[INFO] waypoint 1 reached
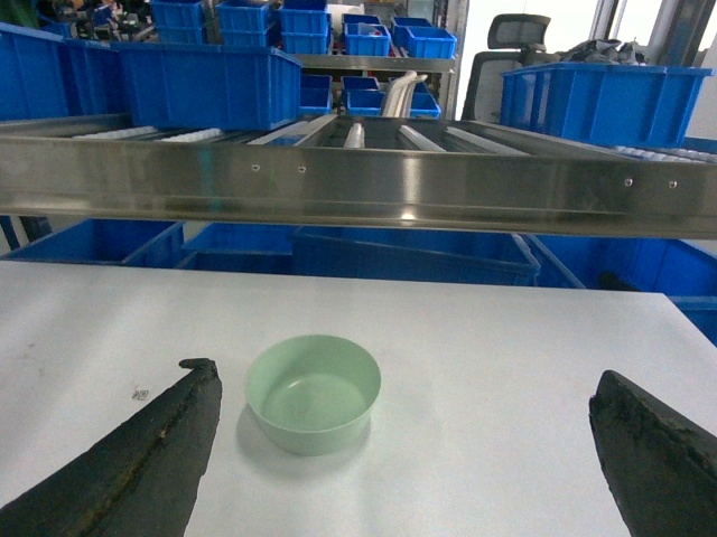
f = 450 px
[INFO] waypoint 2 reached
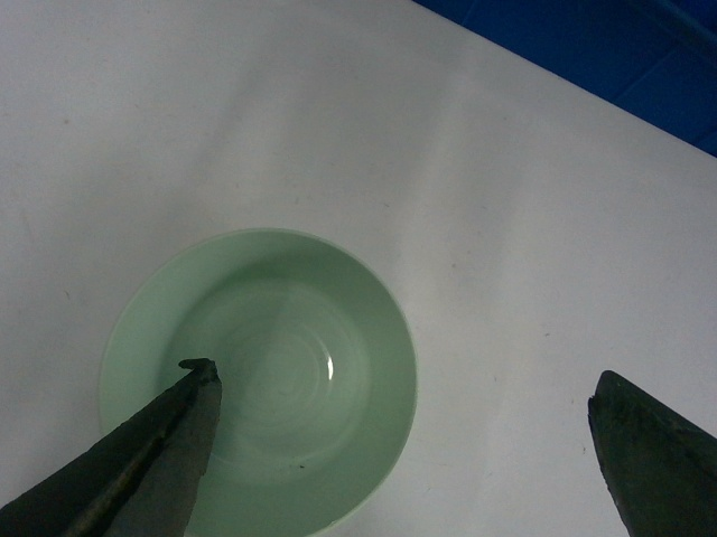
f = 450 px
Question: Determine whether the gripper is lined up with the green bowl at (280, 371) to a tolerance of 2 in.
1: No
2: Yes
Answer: 1

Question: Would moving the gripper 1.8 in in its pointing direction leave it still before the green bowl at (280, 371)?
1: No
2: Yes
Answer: 2

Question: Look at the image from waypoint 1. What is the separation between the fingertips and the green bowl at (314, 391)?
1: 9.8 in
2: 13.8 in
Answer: 2

